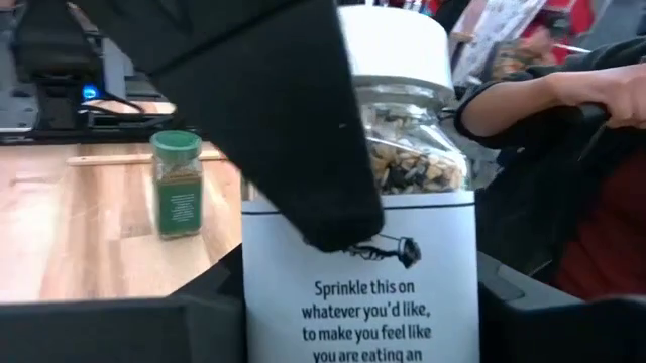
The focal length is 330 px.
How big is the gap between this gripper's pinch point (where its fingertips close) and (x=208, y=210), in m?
0.326

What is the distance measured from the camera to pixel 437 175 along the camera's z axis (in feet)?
0.203

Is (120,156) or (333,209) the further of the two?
(120,156)

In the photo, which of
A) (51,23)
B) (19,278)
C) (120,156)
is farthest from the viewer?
(120,156)

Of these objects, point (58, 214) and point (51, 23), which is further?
point (51, 23)

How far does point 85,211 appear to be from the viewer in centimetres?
35.3

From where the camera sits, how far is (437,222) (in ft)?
0.194

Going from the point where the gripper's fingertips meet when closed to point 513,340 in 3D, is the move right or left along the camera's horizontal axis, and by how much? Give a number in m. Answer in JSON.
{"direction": "right", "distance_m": 0.021}

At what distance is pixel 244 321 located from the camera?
5.2 centimetres

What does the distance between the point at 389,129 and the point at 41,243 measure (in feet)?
1.232

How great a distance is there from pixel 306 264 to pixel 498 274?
42 millimetres

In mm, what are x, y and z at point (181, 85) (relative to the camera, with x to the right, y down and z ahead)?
(-20, -14, 45)

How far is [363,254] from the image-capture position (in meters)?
0.059

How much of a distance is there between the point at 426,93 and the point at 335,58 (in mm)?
28

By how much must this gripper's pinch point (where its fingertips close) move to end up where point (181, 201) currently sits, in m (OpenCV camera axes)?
(-0.154, -0.002, 0.216)

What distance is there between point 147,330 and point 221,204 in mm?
396

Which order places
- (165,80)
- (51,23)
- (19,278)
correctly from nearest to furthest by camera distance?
1. (165,80)
2. (19,278)
3. (51,23)

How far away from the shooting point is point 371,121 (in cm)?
6.3

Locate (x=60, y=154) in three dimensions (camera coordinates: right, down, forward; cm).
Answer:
(-35.4, -3.9, 43.2)

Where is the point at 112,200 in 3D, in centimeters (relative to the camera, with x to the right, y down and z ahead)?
(-24.8, 1.9, 37.8)

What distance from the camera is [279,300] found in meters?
0.060

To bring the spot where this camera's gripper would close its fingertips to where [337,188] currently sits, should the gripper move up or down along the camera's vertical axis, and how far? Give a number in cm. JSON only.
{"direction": "up", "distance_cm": 1.8}

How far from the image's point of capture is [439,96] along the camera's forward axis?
6.7cm

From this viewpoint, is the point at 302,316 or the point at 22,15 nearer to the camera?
the point at 302,316

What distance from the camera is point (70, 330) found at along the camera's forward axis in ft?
0.114

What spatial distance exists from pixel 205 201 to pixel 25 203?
0.181 m
